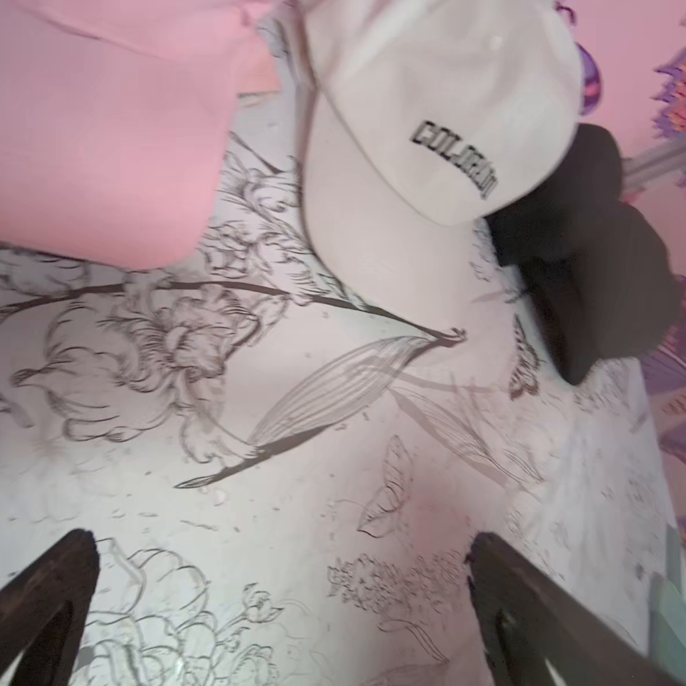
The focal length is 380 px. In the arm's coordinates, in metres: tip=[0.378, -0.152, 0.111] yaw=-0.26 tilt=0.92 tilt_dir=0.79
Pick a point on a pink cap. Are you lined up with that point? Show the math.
Pink cap: pixel (27, 122)
Spot straight below the gripper: (163, 510)
Gap right in the image ~ -0.073 m
Gap up in the image ~ 0.124 m
Image right, in the arm's axes = (cos(yaw), sin(yaw)) = (cos(-0.26), sin(-0.26)) = (0.966, -0.257)
Image up, in the arm's axes = (-sin(yaw), cos(yaw)) = (0.257, 0.966)
Move = gap right * image right + gap up * image up = -0.073 * (0.966, -0.257) + 0.124 * (0.257, 0.966) = (-0.039, 0.139) m
Goal = tip + move = (0.378, -0.152) + (-0.039, 0.139) = (0.339, -0.013) m
Length of the move = sqrt((-0.039)**2 + 0.139**2) = 0.144 m
Lined up (within 0.02 m)? 0.144 >= 0.02, so no
